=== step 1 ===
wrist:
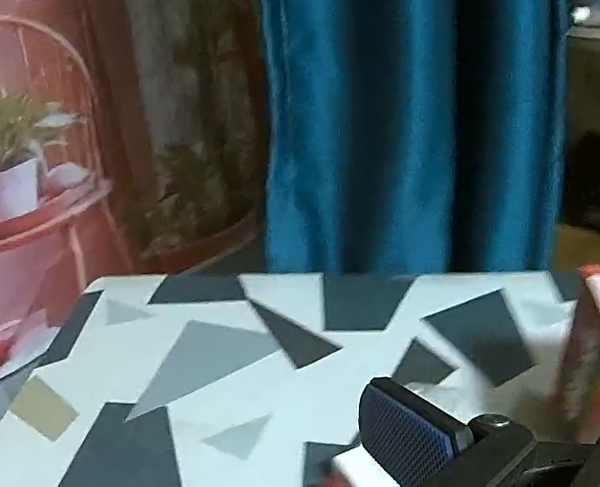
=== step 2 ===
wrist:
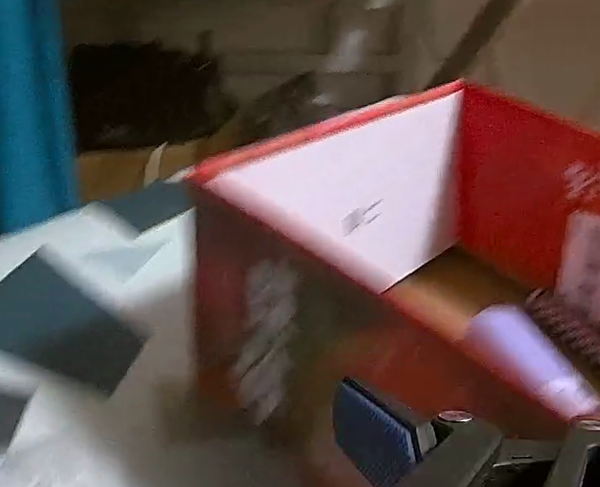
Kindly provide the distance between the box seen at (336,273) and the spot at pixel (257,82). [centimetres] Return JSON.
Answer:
{"value_cm": 111.3}
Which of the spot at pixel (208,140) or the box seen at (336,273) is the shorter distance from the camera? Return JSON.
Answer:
{"value": "box seen at (336,273)"}
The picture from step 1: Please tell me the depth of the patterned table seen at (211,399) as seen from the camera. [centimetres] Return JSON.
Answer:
{"value_cm": 54.5}
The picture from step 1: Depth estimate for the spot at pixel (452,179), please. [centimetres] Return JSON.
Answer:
{"value_cm": 70.6}
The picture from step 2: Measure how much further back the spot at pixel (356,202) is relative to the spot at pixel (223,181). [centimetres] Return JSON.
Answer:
{"value_cm": 7.4}
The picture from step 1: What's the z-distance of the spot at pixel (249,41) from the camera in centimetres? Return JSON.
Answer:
{"value_cm": 134.6}
